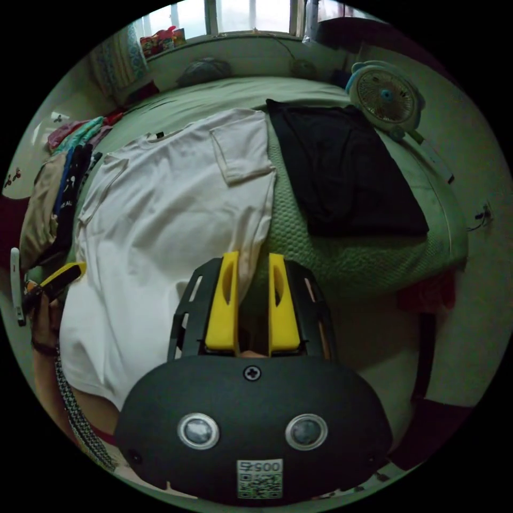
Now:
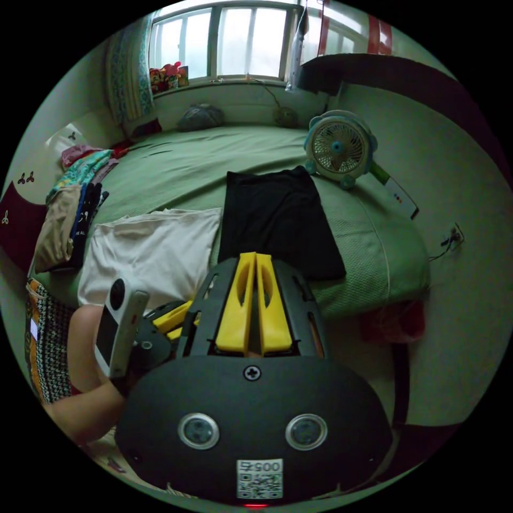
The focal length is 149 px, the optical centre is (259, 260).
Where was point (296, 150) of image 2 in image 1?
[332, 96]
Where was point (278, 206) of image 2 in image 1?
[346, 139]
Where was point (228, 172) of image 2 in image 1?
[268, 100]
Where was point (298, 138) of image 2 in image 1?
[326, 87]
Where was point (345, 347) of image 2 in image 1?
[382, 316]
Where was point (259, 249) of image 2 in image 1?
[352, 184]
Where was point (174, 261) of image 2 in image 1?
[210, 204]
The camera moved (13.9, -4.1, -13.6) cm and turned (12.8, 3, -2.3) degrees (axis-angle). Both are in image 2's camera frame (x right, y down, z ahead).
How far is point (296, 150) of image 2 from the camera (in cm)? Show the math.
Match in image 1: (332, 96)
Lens distortion: too large to triangulate
Depth by eye ~ 76.6 cm
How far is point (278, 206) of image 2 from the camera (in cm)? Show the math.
Match in image 1: (346, 139)
Lens distortion: too large to triangulate
Depth by eye ~ 44.6 cm
